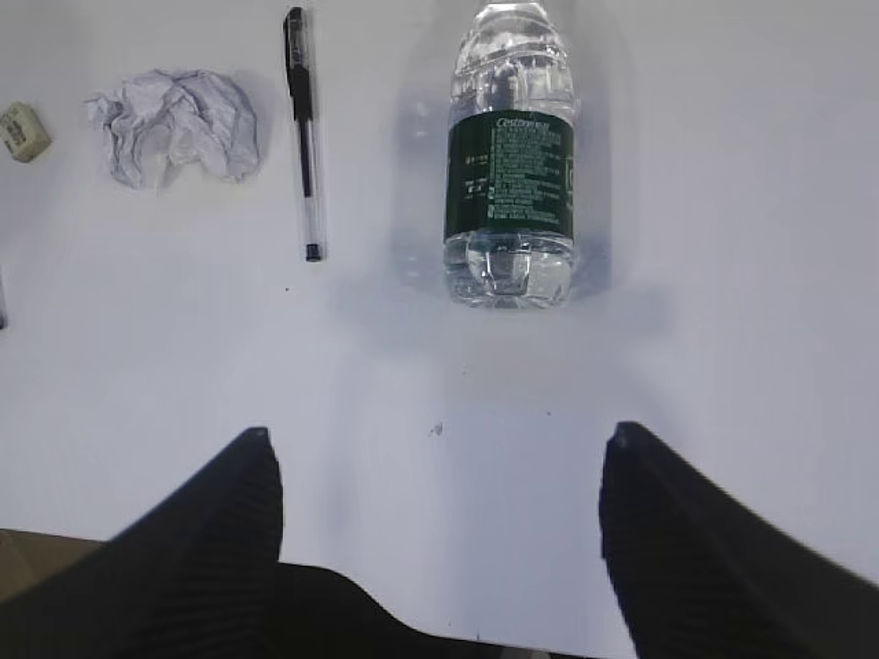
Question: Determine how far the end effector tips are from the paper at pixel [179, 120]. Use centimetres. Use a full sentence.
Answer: The distance separating the paper at pixel [179, 120] from the fingertips is 30.4 centimetres.

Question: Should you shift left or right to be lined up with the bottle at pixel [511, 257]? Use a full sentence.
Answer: To reach the bottle at pixel [511, 257], the hand has to go right.

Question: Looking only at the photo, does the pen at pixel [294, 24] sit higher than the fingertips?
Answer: Yes.

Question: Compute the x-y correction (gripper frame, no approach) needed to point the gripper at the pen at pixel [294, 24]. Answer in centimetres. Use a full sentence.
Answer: To line the gripper up with the pen at pixel [294, 24] in its own frame, it should move 7.4 centimetres to the left and 5.8 centimetres up.

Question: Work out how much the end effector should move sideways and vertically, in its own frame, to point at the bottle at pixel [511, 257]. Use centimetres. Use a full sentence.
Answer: The alignment correction needed for the bottle at pixel [511, 257] in the end effector's frame is 3.6 centimetres to the right and 2.9 centimetres down.

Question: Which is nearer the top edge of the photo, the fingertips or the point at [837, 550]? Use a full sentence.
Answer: The fingertips are closer to the top edge than the point at [837, 550].

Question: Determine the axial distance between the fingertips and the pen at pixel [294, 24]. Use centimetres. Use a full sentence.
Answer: To be level with the pen at pixel [294, 24], the gripper must still advance 32.3 centimetres.

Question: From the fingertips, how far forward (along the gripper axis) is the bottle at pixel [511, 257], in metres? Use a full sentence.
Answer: Measured along the approach axis, the fingertips are short of the bottle at pixel [511, 257] by 0.172 metres.

